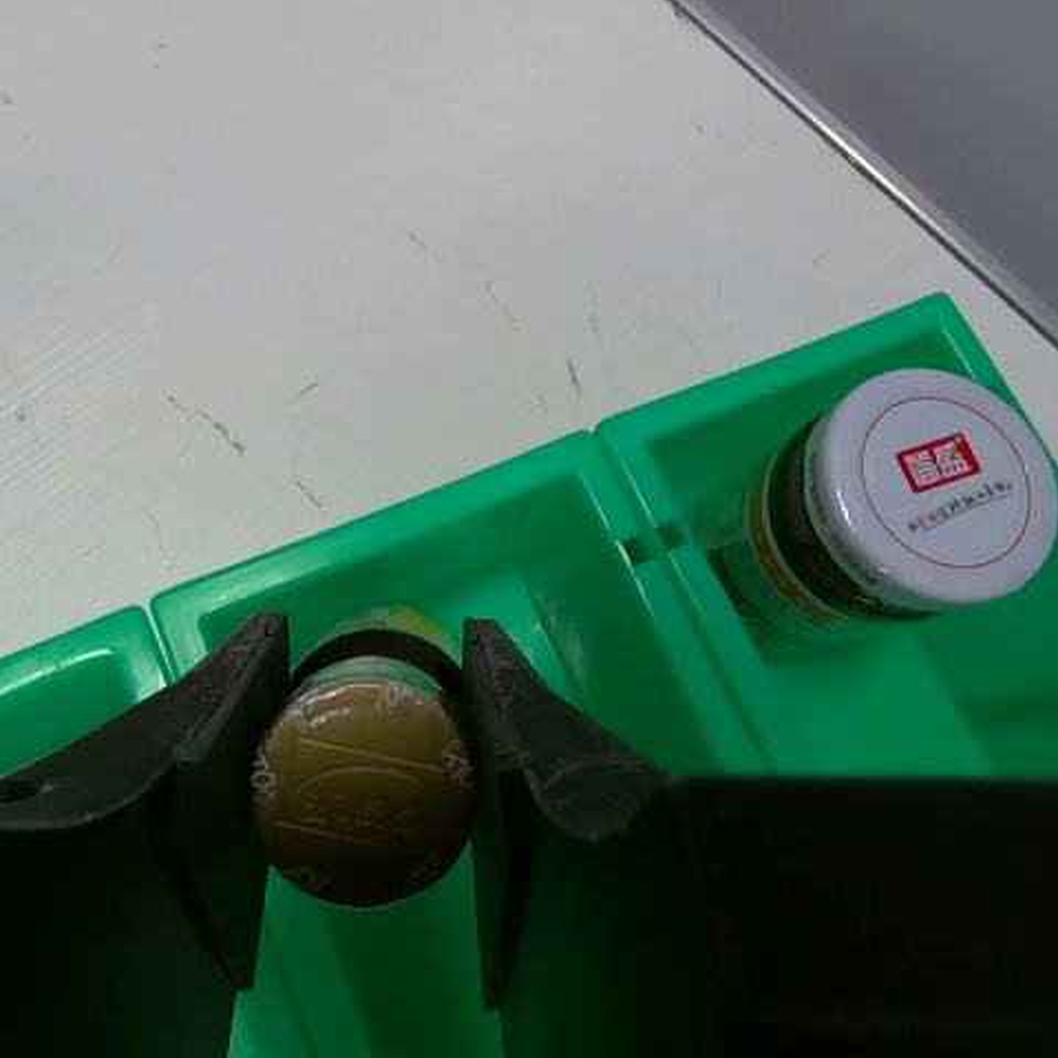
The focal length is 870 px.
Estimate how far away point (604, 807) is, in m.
0.07
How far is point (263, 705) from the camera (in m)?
0.12
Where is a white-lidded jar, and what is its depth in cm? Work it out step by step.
Pixel: (906, 506)
Edge pixels: (850, 391), (909, 620)
Size in the image = √((909 − 850)² + (620 − 391)²) = 236 px
Physical size ≈ 5.9 cm
Depth = focal length × physical size / size in the image = 870 × 5.9 / 236 = 21.8 cm
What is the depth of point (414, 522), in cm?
21.5
